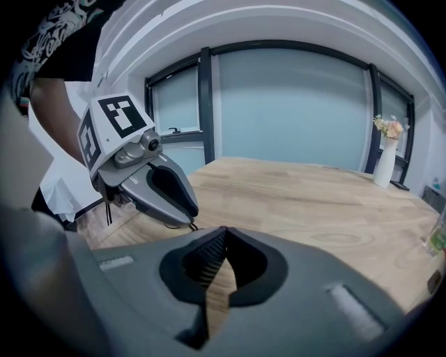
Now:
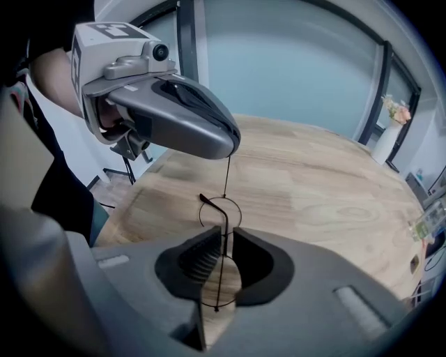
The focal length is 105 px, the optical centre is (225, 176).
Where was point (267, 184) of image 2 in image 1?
[243, 212]
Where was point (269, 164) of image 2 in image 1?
[251, 197]
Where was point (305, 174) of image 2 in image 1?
[285, 205]
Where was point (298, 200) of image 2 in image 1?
[270, 226]
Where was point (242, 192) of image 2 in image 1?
[220, 216]
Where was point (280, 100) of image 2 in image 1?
[281, 144]
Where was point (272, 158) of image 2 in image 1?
[256, 193]
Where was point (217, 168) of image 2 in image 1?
[207, 198]
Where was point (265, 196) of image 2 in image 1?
[239, 220]
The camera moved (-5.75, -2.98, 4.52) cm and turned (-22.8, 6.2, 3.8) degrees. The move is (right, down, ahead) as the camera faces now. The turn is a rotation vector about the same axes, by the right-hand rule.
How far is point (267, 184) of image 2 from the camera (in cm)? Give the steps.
Match in image 1: (243, 212)
Lens distortion: small
Corrected for the turn = (243, 212) rotated by (22.8, -6.2, -3.8) degrees = (232, 168)
Disparity in x = 232 - 267 = -35 px
Pixels from centre = 232 - 225 = 7 px
Depth = (focal length * move right - pixels from centre * move ahead) / disparity = (105 * (-5.75) - 7 * 4.52) / (-35) = (-603.75 - 31.64) / (-35) = -635.39 / (-35) = 18.2 cm
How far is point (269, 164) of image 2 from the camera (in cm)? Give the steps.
Match in image 1: (251, 197)
Lens distortion: small
Corrected for the turn = (251, 197) rotated by (22.8, -6.2, -3.8) degrees = (239, 153)
Disparity in x = 239 - 269 = -30 px
Pixels from centre = 239 - 225 = 14 px
Depth = (focal length * move right - pixels from centre * move ahead) / disparity = (105 * (-5.75) - 14 * 4.52) / (-30) = (-603.75 - 63.28) / (-30) = -667.03 / (-30) = 22.2 cm
